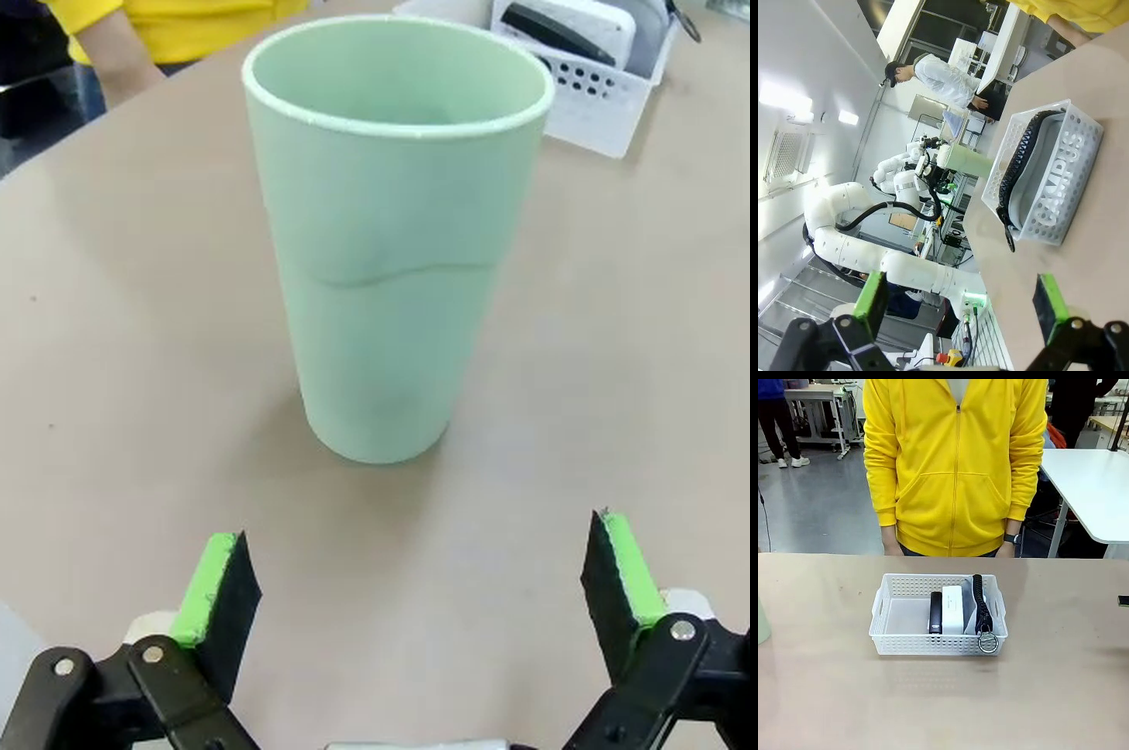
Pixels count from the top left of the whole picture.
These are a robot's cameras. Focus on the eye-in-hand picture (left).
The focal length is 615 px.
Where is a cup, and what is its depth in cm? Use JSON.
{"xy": [398, 242], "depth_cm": 15.5}
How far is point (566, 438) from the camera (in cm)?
27.0
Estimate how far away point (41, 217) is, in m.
0.369
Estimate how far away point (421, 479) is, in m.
0.255
